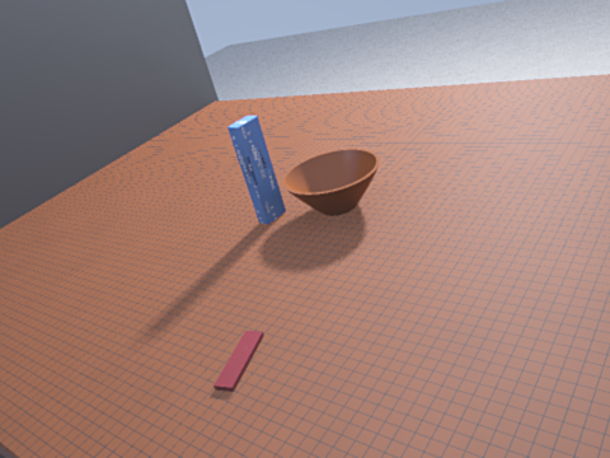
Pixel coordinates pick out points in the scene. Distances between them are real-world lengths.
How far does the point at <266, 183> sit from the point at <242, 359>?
26.2 cm

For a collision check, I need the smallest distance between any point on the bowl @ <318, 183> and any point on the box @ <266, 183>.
1.1 cm

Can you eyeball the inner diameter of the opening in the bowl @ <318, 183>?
11.1 cm

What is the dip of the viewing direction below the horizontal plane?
28 degrees

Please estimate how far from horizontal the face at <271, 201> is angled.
90 degrees

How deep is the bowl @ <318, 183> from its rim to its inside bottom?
4.4 cm

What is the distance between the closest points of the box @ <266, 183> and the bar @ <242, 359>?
20.7 cm

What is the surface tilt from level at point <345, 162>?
56 degrees

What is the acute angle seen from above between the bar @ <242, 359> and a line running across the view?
71 degrees

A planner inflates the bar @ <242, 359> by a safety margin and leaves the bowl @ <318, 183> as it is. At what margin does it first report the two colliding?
18.1 cm

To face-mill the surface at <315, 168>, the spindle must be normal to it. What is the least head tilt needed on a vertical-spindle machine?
56 degrees

